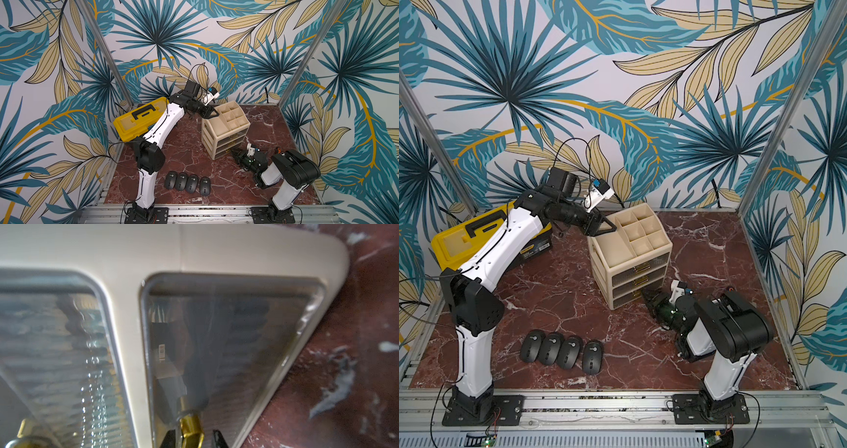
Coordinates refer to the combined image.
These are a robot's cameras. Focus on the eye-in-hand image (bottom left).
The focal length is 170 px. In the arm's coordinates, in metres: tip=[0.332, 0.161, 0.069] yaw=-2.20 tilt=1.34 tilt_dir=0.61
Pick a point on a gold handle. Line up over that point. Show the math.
Gold handle: at (190, 444)
Where the gripper would land: (192, 438)
Error right in the image ≈ 0.001 m
Error up in the image ≈ -0.002 m
Image right, in the arm's axes = (cos(yaw), sin(yaw)) = (cos(-2.20), sin(-2.20)) = (-0.589, -0.808)
Image up, in the arm's axes = (-sin(yaw), cos(yaw)) = (0.808, -0.589)
Move = error right * image right + error up * image up = 0.001 * (-0.589, -0.808) + (-0.002) * (0.808, -0.589) = (-0.002, 0.000) m
Target = tip + move = (0.332, 0.161) + (-0.002, 0.000) = (0.330, 0.161) m
Distance to move = sqrt((-0.002)^2 + 0.000^2) = 0.002 m
Lined up before the move (within 0.02 m)? 0.002 < 0.02, so yes
